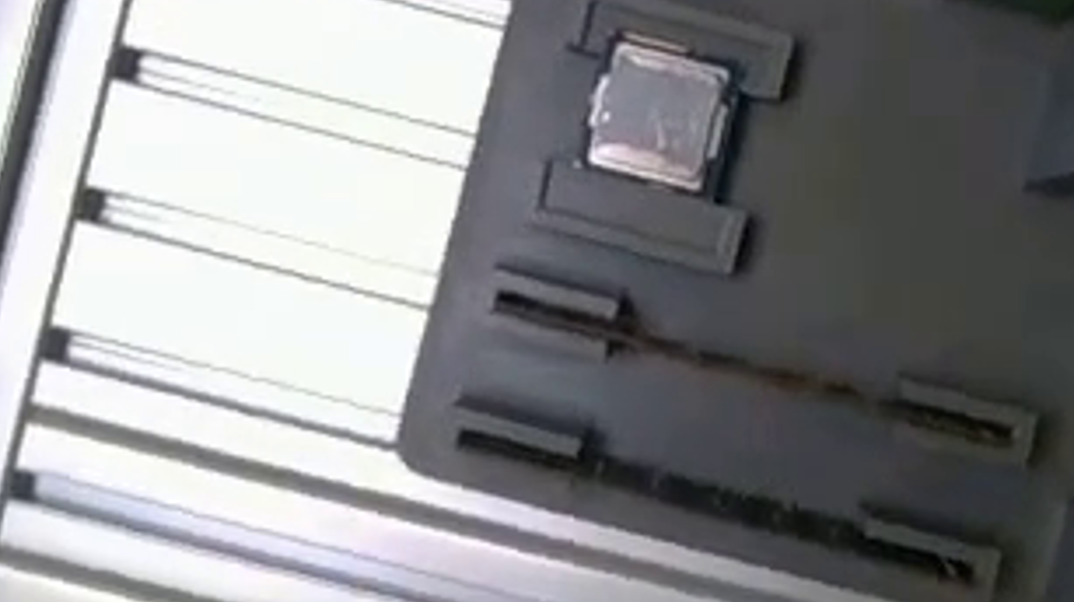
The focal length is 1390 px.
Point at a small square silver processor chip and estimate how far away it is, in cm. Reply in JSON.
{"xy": [659, 117], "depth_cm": 35.3}
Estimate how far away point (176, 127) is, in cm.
37.2
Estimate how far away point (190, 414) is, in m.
0.37
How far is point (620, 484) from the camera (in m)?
0.36
